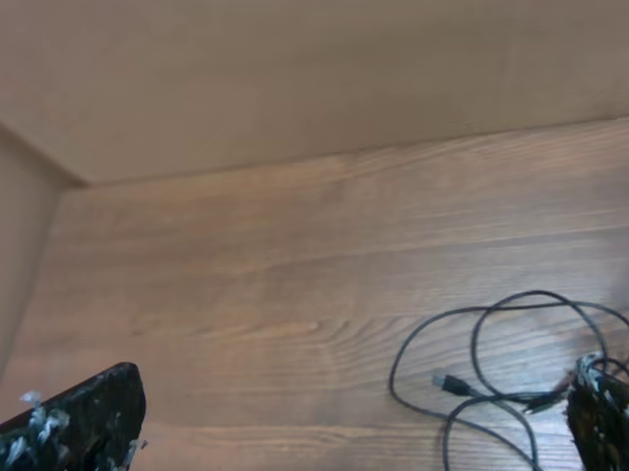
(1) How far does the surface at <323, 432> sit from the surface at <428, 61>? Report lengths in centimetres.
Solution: 44.7 centimetres
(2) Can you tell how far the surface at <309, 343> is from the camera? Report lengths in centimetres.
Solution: 55.4 centimetres
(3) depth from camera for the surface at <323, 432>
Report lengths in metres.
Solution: 0.504 metres
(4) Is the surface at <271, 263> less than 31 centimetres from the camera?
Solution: no
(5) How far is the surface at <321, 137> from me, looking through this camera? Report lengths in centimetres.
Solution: 63.4 centimetres
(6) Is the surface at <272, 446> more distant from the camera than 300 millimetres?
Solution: yes
